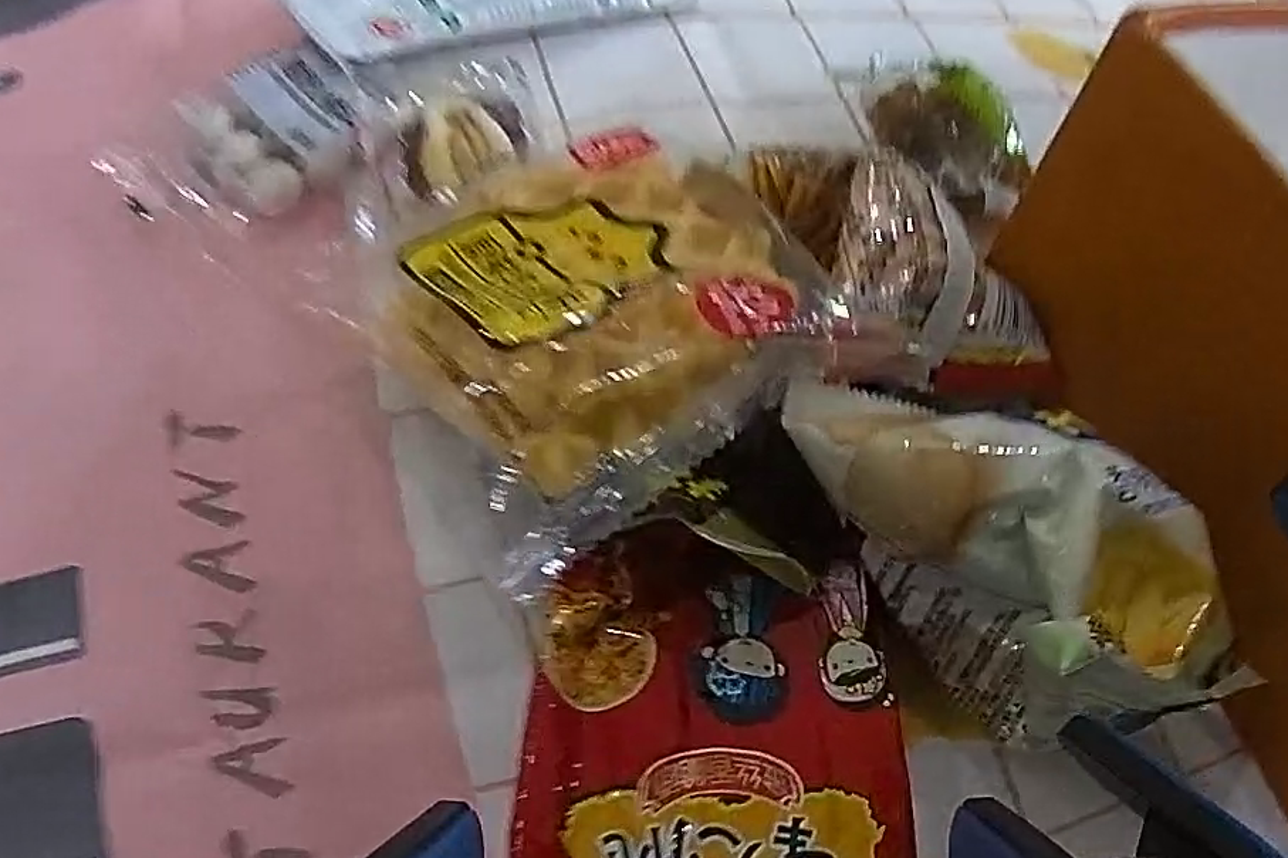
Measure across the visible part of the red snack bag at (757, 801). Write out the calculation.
True size ≈ 7.9 cm
Edges: (516, 796), (911, 805)
Size in pixels = √((911 - 516)² + (805 - 796)²) = 395 px
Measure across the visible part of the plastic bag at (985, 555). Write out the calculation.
True size ≈ 6.1 cm
Edges: (890, 609), (1141, 467)
Size in pixels = √((1141 - 890)² + (609 - 467)²) = 288 px
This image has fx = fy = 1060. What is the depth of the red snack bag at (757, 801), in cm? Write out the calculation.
Distance = focal length × true size / size in pixels = 1060 × 7.9 / 395 = 21.2 cm
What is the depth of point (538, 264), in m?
0.214
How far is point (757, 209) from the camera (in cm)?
22.9
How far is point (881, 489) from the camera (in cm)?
21.1
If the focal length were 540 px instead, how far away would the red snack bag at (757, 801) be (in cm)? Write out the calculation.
Distance = focal length × true size / size in pixels = 540 × 7.9 / 395 = 10.8 cm
